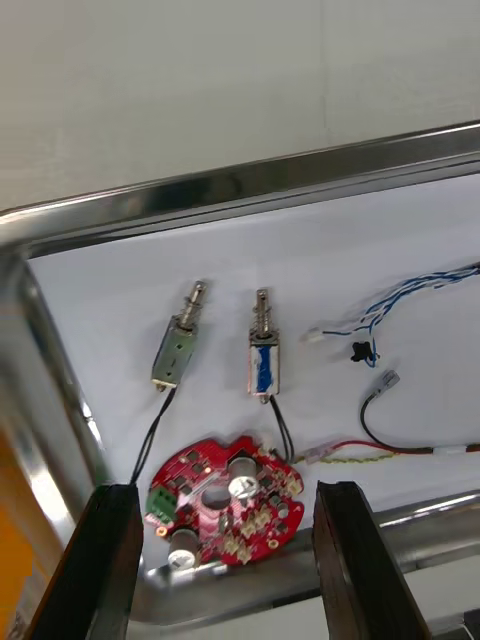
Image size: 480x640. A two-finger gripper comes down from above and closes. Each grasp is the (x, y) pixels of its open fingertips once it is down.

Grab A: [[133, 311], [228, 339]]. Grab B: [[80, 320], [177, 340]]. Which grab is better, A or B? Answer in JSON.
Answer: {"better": "A", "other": "finger_hits_object"}

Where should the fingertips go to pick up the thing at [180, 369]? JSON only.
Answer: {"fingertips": [[135, 341], [207, 361]]}

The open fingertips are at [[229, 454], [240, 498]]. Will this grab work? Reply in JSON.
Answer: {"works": true}

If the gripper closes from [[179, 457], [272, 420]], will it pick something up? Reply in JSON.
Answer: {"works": false, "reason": "misses"}

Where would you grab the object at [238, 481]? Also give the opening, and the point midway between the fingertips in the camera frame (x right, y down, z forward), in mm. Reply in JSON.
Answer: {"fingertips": [[201, 470], [278, 480]], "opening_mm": 45, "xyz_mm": [6, 89, 211]}

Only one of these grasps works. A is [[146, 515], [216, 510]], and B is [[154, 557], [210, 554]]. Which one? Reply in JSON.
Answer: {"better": "B", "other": "misses"}

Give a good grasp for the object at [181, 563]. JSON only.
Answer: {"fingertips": [[150, 552], [216, 544]]}

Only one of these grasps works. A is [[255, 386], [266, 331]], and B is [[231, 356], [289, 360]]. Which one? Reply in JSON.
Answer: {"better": "B", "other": "finger_hits_object"}

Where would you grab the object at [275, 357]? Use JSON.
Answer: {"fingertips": [[226, 339], [298, 340]]}

